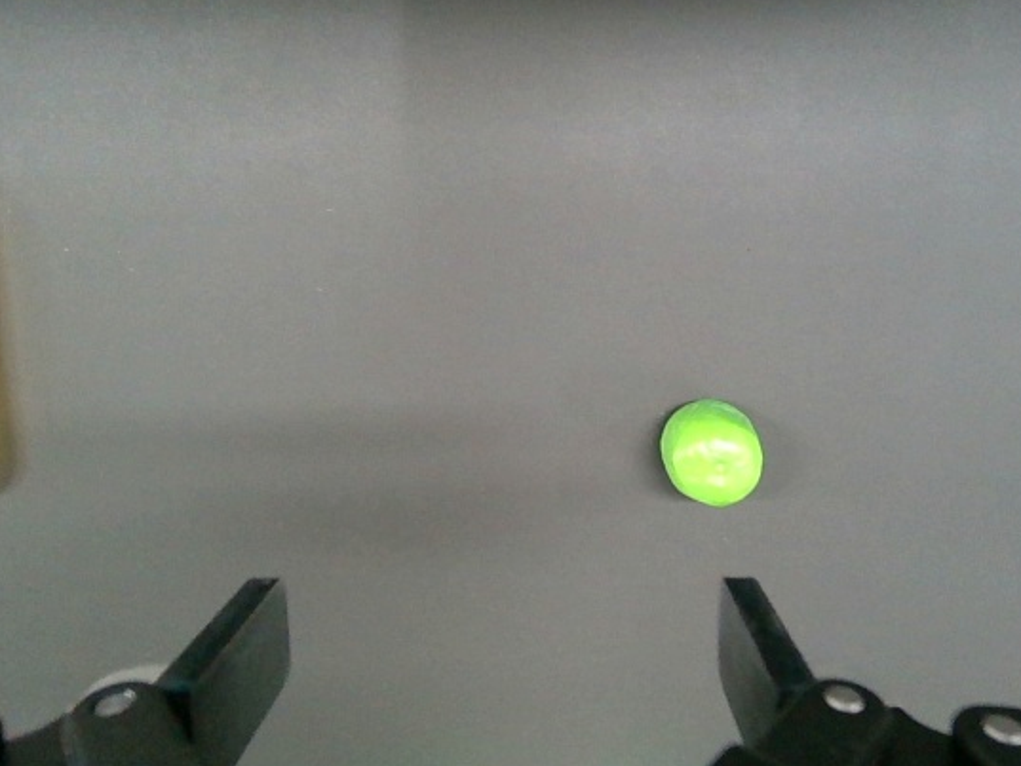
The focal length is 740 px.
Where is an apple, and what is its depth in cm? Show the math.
Pixel: (712, 453)
Opposite edges: (711, 400), (711, 506)
Size in the image = 506 - 400 = 106 px
Real size ≈ 8.1 cm
Depth = focal length · real size / size in the image = 740 · 8.1 / 106 = 56.5 cm
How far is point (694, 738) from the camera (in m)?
0.651
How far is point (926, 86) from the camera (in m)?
0.547
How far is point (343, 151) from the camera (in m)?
0.570
